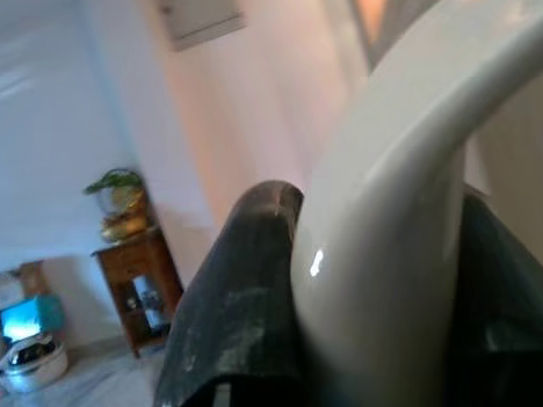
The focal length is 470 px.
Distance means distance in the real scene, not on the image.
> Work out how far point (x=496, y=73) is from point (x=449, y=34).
0.01 meters
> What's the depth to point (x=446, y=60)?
0.07 meters
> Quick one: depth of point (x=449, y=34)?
0.07 meters
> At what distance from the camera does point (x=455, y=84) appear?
0.07 meters
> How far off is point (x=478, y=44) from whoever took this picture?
0.06 meters
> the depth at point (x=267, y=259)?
0.06 meters
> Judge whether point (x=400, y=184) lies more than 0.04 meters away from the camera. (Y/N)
Y
